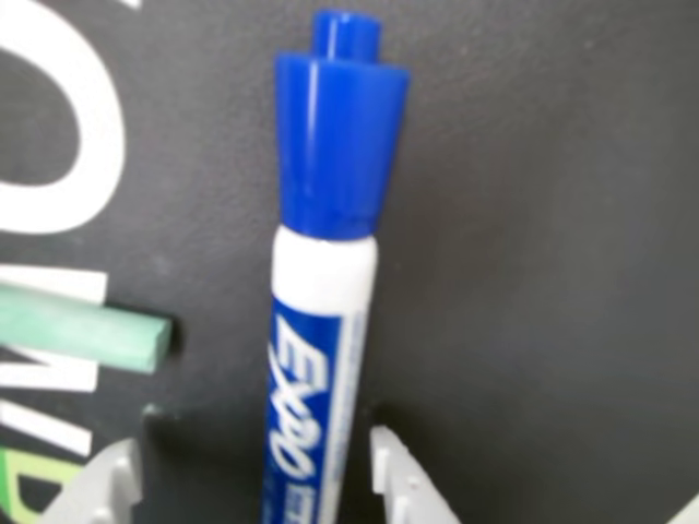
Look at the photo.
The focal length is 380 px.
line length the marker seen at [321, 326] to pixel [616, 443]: 97 mm.
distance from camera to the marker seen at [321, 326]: 59 mm.
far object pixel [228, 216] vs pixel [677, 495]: Pixel [677, 495].
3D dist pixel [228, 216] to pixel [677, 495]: 159 mm.
